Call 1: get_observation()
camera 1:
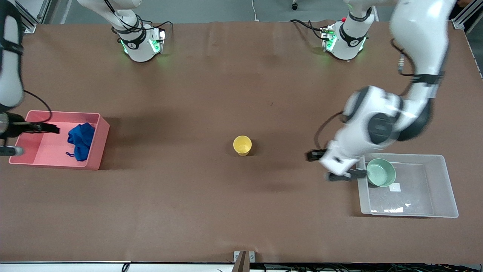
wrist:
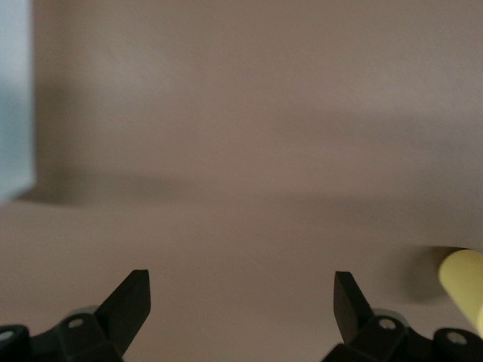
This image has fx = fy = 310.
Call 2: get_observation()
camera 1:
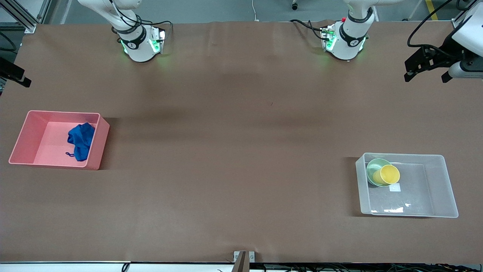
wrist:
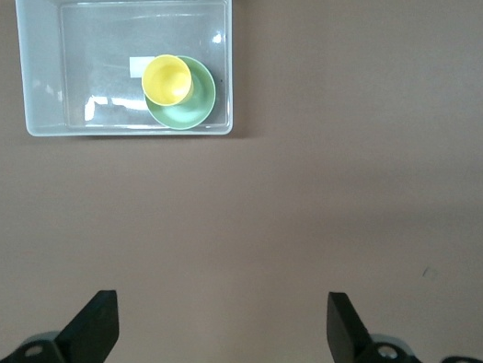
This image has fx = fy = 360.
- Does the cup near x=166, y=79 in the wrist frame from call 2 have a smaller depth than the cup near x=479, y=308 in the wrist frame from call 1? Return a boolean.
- False
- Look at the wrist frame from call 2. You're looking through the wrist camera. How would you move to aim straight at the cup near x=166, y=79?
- Left 10.7 centimeters, up 17.8 centimeters
